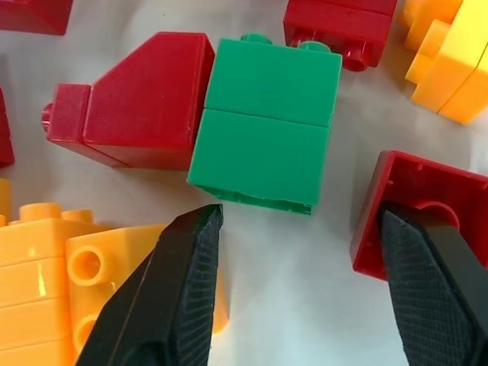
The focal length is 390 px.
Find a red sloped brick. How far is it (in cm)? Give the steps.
Location: (133, 101)
Edge pixels: (57, 92), (203, 103)
Apparent span = √((203 - 57)² + (103 - 92)²) = 146 px
Actual span ≈ 3.7 cm
Depth = focal length × actual span / apparent span = 390 × 3.7 / 146 = 9.9 cm
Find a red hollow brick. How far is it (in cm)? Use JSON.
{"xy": [431, 218], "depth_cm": 9.2}
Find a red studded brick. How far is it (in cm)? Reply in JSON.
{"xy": [341, 16], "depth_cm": 10.5}
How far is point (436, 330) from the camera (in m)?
0.071
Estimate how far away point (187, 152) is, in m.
0.094
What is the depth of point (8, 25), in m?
0.120
